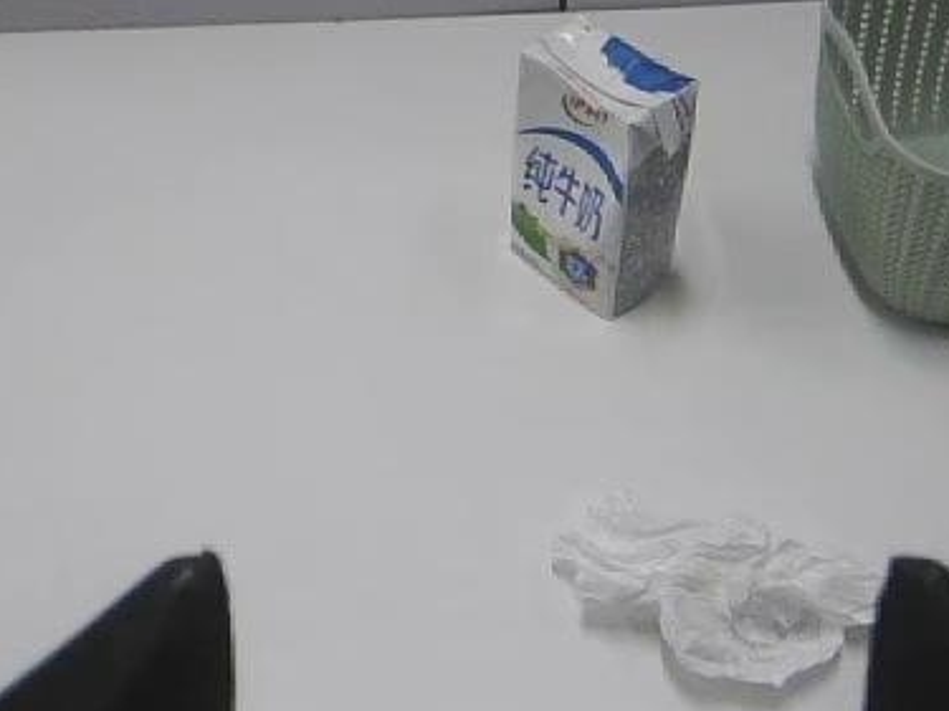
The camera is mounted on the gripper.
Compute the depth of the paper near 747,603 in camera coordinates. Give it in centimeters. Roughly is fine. About 42cm.
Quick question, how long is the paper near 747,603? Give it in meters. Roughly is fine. About 0.10m.
